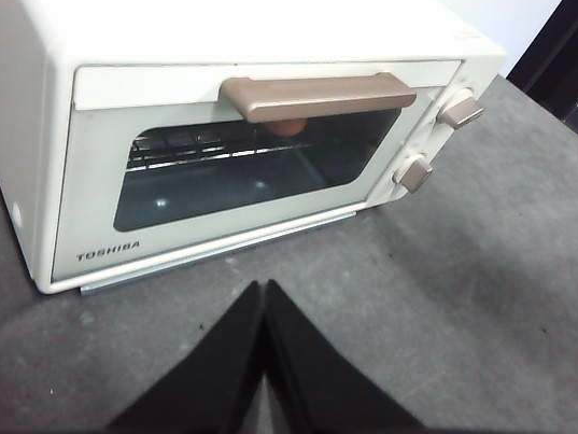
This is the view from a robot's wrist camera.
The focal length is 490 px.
vertical fingertip jog to the beige handle in wrist frame (centimetres): up by 1.8
fingers to the beige handle forward along the gripper's pointing direction (centimetres): 16.4
hand lateral shift for the beige handle (centimetres): right by 2.9
